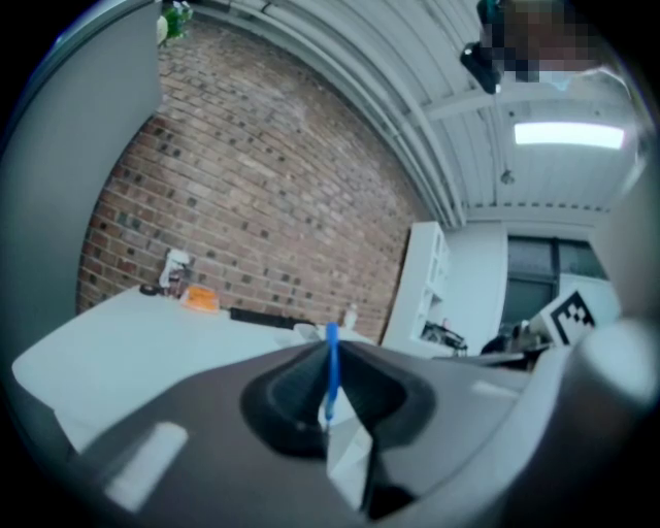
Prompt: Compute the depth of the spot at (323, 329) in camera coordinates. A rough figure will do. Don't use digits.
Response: Eighty-nine centimetres

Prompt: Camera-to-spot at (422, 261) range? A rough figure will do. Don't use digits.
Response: One hundred thirty-five centimetres

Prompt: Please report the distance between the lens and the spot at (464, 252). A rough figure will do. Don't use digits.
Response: One hundred ninety-six centimetres

